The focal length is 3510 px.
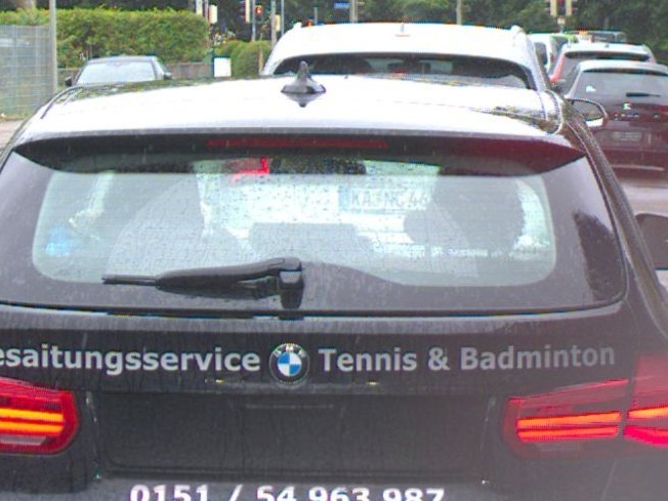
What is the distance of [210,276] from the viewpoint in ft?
26.7

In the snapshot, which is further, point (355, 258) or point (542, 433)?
point (355, 258)

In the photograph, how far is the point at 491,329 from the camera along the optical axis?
6.30 meters

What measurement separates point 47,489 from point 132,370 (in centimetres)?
27

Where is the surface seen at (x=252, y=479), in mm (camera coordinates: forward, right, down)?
(6162, -143, 398)

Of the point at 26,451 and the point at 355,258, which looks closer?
the point at 26,451

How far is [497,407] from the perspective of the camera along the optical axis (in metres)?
6.28

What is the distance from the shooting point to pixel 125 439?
633 cm

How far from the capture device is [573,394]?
627 cm

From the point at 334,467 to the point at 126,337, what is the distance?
17.4 inches

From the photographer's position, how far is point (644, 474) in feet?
20.6

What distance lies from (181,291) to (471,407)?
3.41ft

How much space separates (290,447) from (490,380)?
38 centimetres

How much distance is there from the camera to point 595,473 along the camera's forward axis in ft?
20.9

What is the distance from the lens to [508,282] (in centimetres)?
682

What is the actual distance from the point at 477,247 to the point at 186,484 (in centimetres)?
107

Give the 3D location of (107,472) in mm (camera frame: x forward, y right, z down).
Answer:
(6315, -407, 396)

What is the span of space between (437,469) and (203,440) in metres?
0.43

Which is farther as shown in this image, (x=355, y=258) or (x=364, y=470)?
(x=355, y=258)

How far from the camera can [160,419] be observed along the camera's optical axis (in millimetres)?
6273

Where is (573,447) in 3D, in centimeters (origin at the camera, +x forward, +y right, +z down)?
(628, 43, 35)
